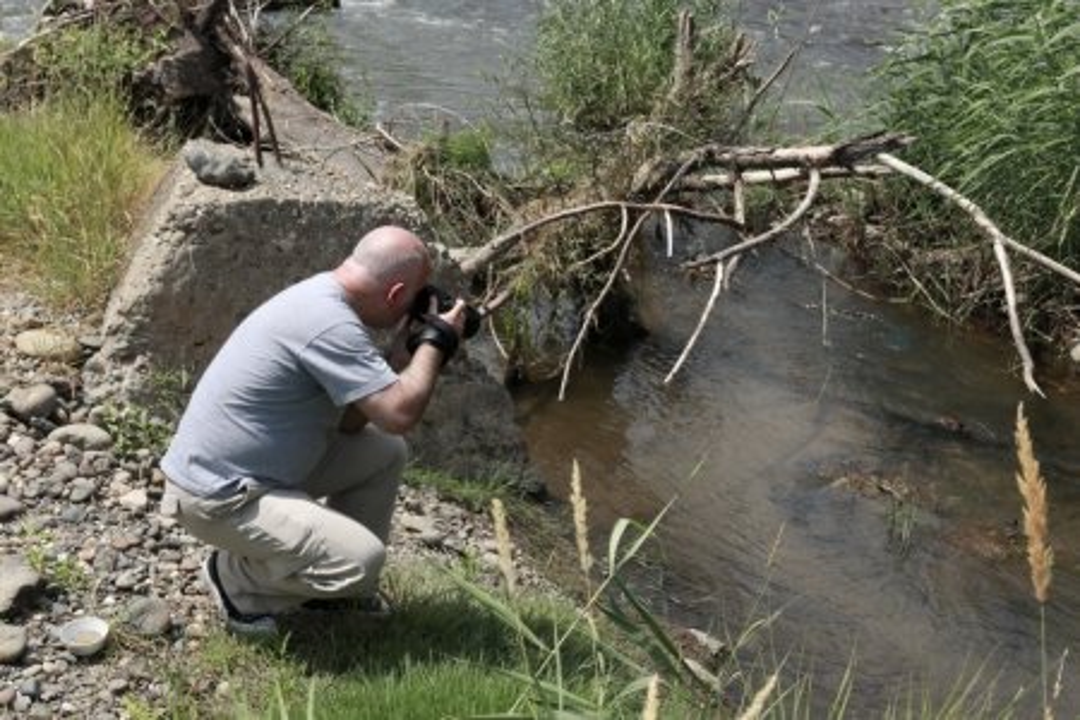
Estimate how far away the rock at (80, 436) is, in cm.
537.9
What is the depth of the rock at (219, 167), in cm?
579.3
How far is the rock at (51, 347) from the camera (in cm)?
580.1
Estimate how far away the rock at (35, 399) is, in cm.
542.2
